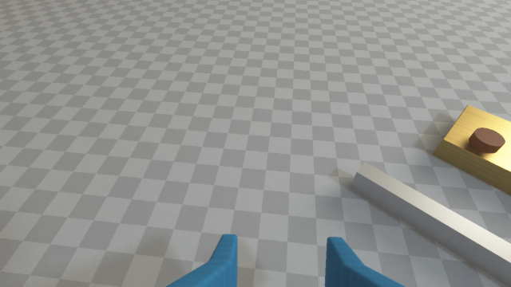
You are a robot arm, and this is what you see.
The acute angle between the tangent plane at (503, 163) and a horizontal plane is 1°.
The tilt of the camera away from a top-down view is 43°.
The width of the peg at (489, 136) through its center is 2 centimetres.
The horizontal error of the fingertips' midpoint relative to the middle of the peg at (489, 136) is 18 centimetres.
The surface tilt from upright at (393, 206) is 0°.
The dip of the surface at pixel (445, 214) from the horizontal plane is 0°.
